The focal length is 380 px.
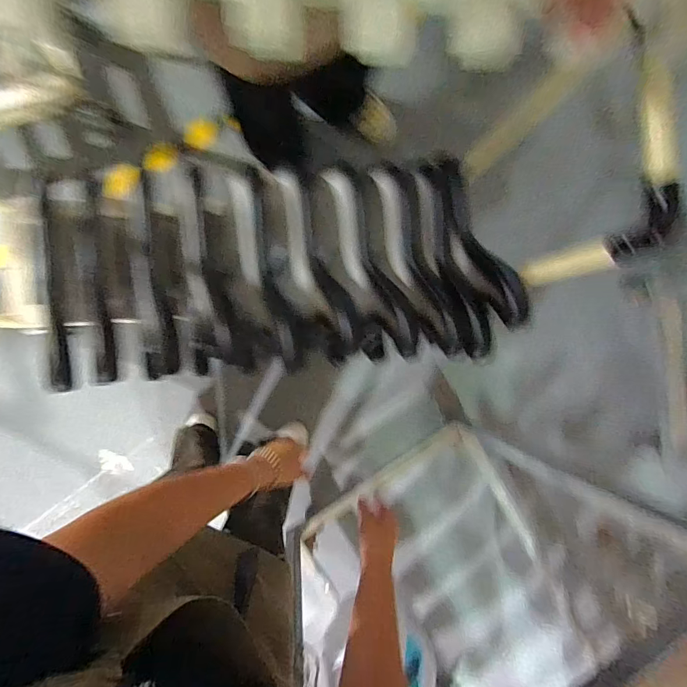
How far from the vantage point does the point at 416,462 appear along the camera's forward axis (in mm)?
1137

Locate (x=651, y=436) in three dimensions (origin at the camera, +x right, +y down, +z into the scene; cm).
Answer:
(91.4, 27.5, 112.3)

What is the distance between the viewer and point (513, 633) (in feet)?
3.767

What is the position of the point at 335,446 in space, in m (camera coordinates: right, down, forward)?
(-0.024, 0.312, 1.150)

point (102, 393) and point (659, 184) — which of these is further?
point (102, 393)

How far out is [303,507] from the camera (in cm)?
107.8

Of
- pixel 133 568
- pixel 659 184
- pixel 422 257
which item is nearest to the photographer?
pixel 133 568

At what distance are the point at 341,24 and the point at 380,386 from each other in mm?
919

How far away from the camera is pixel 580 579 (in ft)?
3.733

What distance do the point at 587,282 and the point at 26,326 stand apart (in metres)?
1.568

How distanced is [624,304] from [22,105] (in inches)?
68.07

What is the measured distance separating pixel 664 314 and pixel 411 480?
0.894 m

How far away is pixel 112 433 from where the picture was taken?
1.069 metres

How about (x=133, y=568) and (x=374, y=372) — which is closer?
(x=133, y=568)

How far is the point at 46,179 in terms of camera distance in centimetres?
112.3

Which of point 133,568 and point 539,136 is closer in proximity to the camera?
point 133,568

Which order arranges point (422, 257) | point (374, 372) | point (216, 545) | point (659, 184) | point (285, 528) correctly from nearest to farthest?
point (659, 184) → point (216, 545) → point (422, 257) → point (285, 528) → point (374, 372)

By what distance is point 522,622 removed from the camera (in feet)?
3.766

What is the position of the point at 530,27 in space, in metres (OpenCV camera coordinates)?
(0.191, -0.322, 0.386)

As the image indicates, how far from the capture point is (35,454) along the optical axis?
3.526 ft

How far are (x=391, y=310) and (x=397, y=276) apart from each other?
10.3cm

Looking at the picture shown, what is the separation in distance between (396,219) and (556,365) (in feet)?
2.674

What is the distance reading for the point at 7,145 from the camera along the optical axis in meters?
0.998
